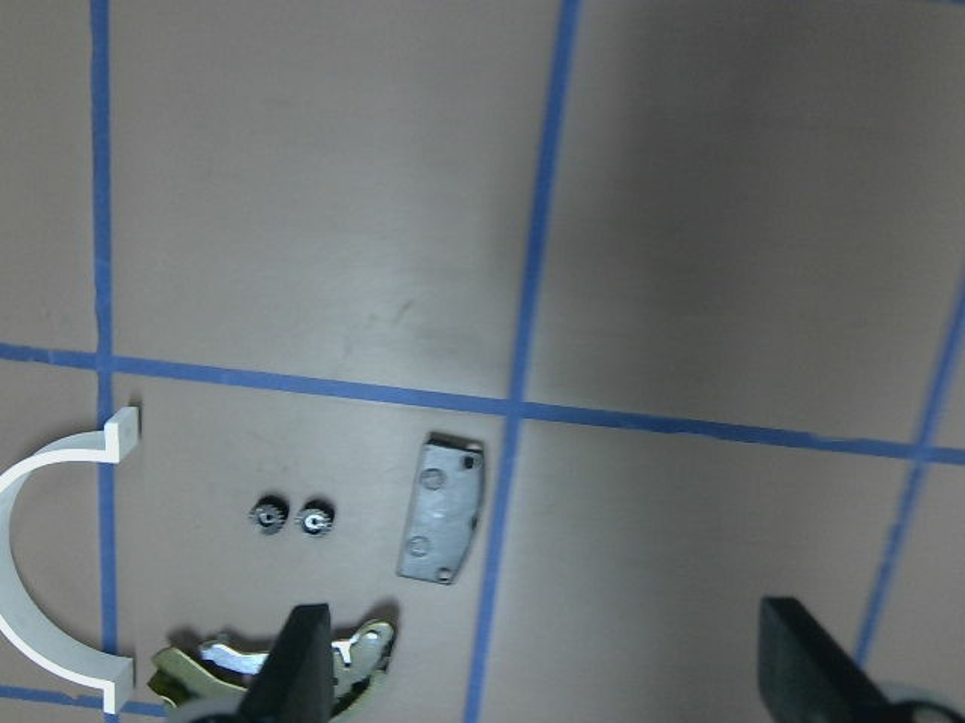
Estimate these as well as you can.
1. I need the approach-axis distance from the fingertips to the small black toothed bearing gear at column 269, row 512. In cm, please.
Roughly 25.5 cm ahead of the tips.
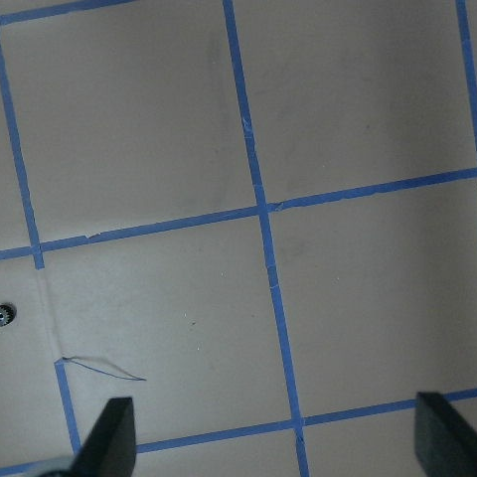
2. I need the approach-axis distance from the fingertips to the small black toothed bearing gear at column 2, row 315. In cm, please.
Roughly 33.4 cm ahead of the tips.
